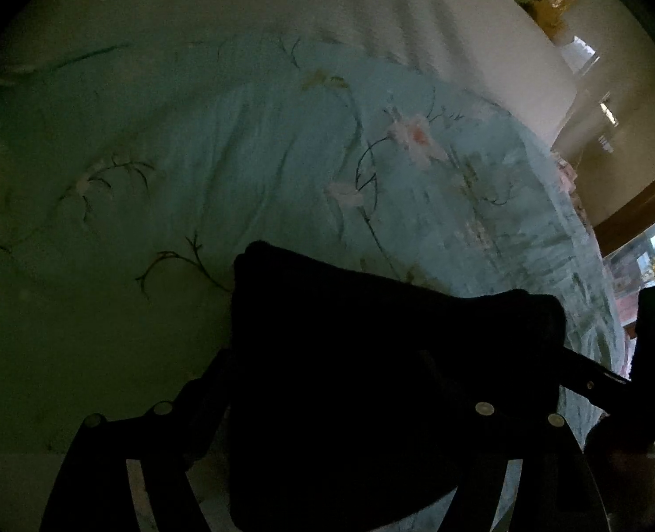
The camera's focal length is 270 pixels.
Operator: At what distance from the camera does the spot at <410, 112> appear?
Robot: 0.313 metres
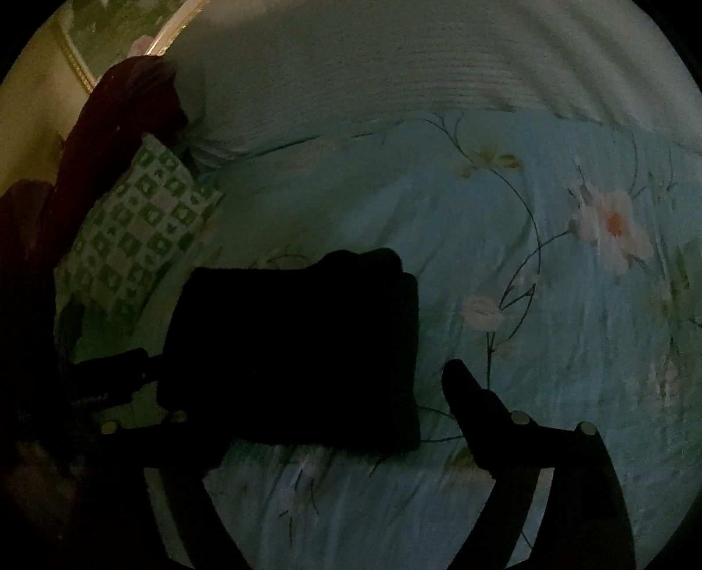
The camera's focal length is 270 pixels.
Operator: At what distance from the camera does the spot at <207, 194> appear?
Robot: 0.450 metres
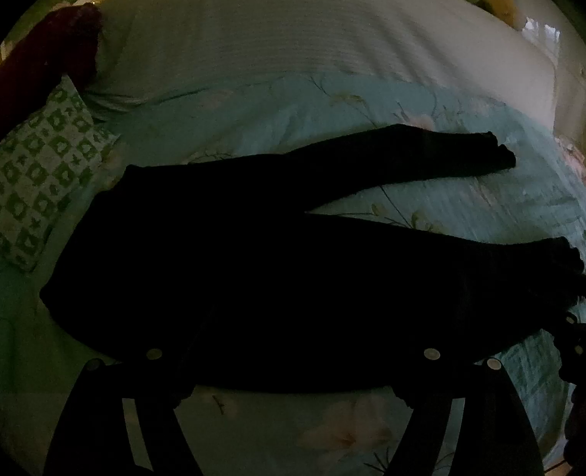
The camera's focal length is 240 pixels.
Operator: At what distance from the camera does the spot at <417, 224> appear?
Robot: 0.221 metres
